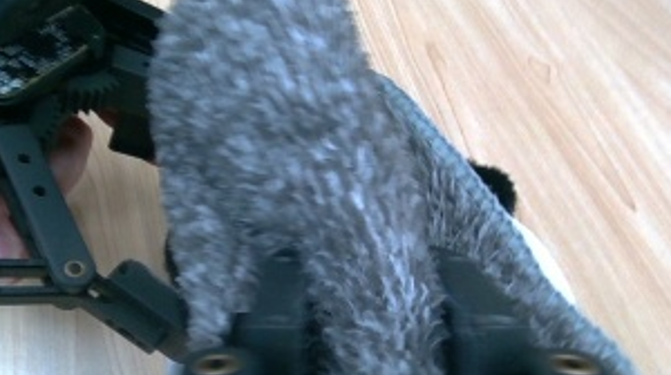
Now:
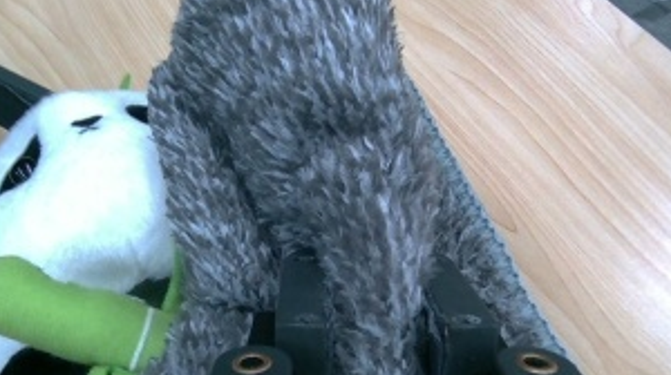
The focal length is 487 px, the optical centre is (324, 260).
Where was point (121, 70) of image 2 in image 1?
hidden
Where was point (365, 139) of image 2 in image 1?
moved
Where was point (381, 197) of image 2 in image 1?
moved
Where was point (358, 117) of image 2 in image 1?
moved
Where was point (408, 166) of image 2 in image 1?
moved
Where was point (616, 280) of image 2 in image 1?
out of view
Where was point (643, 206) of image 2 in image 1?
out of view
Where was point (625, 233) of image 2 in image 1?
out of view
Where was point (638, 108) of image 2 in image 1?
out of view
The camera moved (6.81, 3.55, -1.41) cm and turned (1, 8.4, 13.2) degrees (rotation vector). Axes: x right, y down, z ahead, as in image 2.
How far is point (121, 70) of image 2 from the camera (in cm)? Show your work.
Same point in image 1: hidden, so can't triangulate
Depth by eye: about 29.3 cm
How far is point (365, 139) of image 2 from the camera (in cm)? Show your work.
Same point in image 1: it moved, so can't triangulate
Depth by eye: about 9.2 cm
